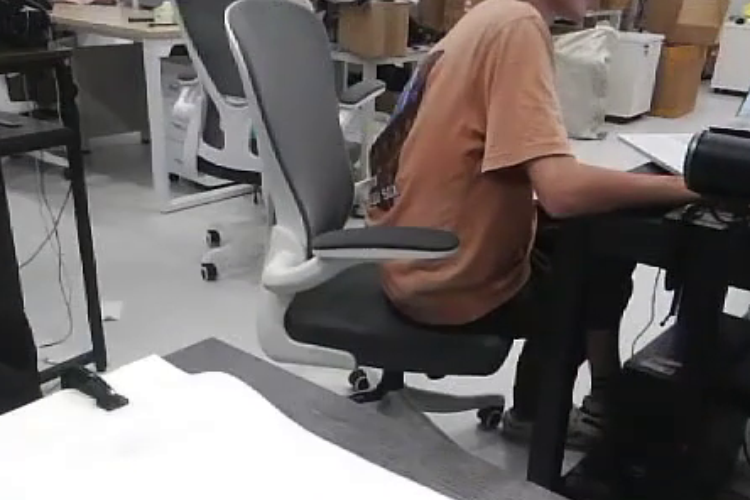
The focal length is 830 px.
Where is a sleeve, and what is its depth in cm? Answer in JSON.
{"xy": [524, 125], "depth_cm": 127.4}
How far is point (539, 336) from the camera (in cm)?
152.9
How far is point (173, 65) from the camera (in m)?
3.211
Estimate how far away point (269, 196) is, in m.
1.526
